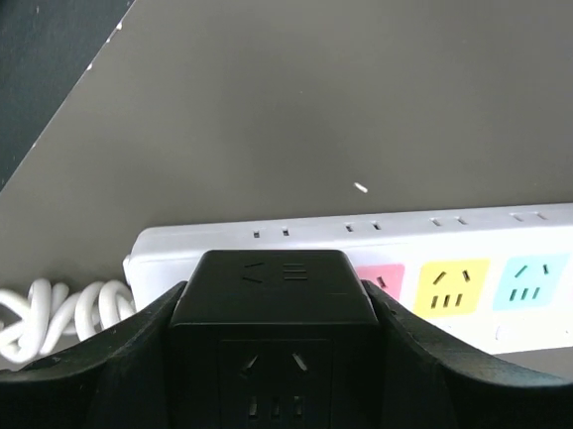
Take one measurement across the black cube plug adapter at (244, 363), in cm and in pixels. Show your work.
Actual size ≈ 5.9 cm
Edge pixels: (168, 363), (380, 363)
Size in pixels = 380 - 168 = 212 px
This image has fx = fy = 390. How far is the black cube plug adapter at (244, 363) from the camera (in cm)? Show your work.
Depth = focal length * actual size / size in pixels = 390 * 5.9 / 212 = 10.9 cm
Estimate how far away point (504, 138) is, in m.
0.184
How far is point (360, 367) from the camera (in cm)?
11.0
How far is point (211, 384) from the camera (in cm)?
11.0
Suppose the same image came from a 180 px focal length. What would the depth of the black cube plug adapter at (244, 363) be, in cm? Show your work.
Depth = focal length * actual size / size in pixels = 180 * 5.9 / 212 = 5.0 cm
